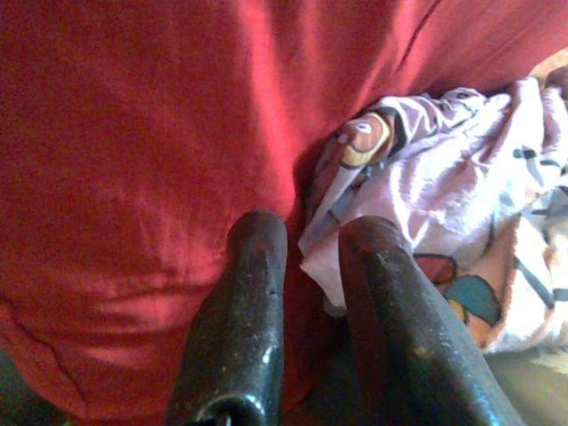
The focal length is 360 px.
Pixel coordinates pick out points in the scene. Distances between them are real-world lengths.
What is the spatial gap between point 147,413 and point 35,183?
0.30 metres

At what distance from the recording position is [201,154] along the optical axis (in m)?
0.17

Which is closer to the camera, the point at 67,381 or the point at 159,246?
the point at 159,246

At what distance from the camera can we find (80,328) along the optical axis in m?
0.24

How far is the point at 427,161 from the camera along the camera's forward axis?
31.9 cm

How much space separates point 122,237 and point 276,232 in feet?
0.42

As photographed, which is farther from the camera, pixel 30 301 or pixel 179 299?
pixel 179 299

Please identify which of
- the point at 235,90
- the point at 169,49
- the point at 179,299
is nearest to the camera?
the point at 169,49

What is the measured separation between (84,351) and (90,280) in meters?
0.09

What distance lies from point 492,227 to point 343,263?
25.2 centimetres

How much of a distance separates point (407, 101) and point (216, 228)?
22.4 centimetres

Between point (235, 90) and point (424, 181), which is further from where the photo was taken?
point (424, 181)

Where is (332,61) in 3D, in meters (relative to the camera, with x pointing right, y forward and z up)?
(0.026, 0.186, 0.080)

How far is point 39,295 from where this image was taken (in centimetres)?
19.9

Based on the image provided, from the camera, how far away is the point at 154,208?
182mm

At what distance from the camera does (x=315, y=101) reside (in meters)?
0.21

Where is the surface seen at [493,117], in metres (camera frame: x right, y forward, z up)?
(0.231, 0.383, 0.106)

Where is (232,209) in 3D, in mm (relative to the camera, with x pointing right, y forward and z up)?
(-31, 219, 3)

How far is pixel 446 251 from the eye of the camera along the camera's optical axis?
0.29 meters

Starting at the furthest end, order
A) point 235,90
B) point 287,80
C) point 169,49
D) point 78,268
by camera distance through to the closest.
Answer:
point 78,268
point 287,80
point 235,90
point 169,49

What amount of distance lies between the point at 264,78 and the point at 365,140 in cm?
14.1

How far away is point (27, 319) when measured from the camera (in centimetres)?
21.2

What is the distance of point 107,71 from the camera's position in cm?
11.7
